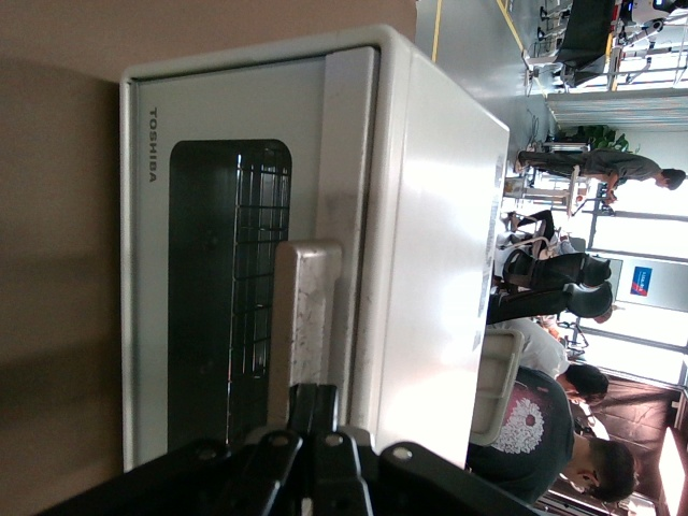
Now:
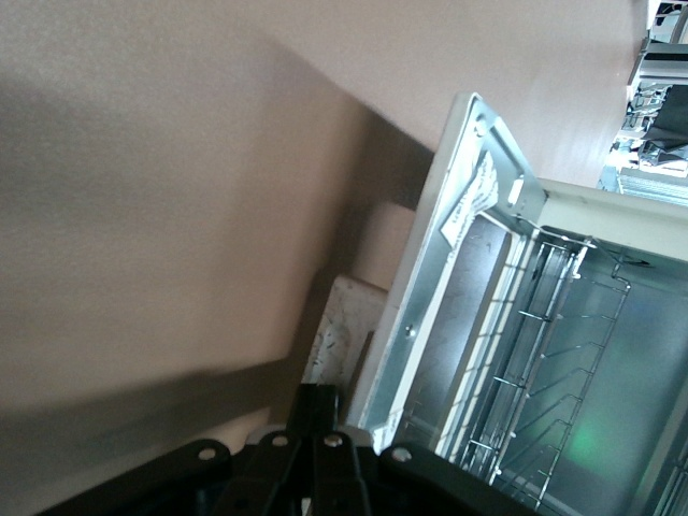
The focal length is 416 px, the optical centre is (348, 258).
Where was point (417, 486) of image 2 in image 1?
on the gripper
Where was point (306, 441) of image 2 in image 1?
on the gripper
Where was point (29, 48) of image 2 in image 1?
out of view
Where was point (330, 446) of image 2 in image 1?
on the gripper
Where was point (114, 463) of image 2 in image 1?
out of view
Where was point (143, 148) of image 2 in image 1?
out of view
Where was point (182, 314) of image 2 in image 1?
out of view
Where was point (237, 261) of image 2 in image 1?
out of view
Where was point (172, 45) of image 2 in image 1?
out of view
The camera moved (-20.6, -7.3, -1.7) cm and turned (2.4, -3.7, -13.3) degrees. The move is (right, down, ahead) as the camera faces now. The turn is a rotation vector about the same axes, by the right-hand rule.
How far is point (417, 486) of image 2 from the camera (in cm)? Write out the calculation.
In image 1: it moves with the camera, so can't triangulate
Estimated depth ≈ 9.2 cm
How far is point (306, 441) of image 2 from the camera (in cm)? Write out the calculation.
In image 1: it moves with the camera, so can't triangulate
Estimated depth ≈ 11.4 cm
